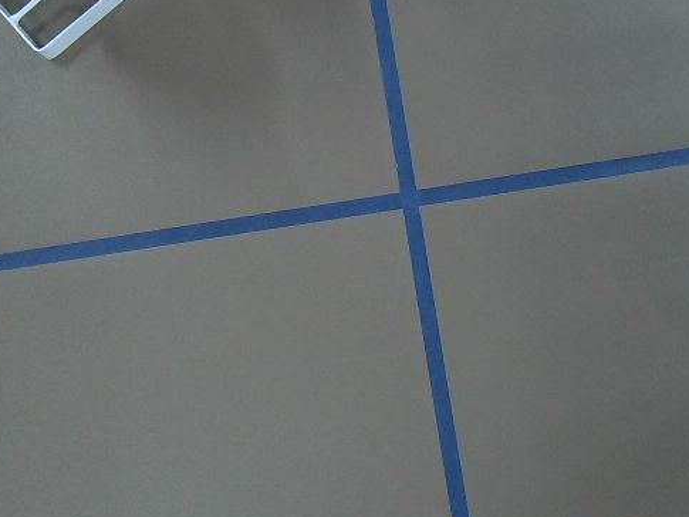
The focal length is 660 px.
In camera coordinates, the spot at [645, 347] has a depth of 38.2 cm.
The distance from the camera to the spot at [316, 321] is 39.2 cm.
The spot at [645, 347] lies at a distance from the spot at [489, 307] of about 9.4 cm.
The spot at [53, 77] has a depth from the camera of 40.8 cm.
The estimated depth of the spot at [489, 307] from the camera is 38.7 cm.
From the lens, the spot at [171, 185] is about 40.1 cm away.
